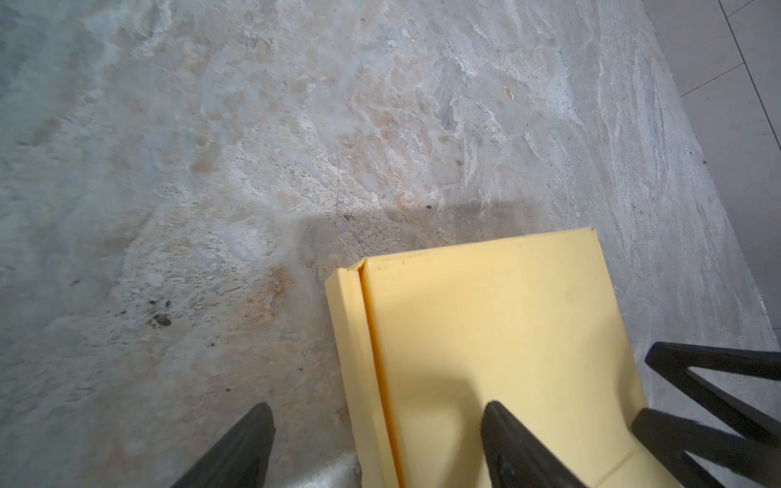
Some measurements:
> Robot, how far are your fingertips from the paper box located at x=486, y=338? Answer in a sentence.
The gap from the gripper tips to the paper box located at x=486, y=338 is around 50 mm.
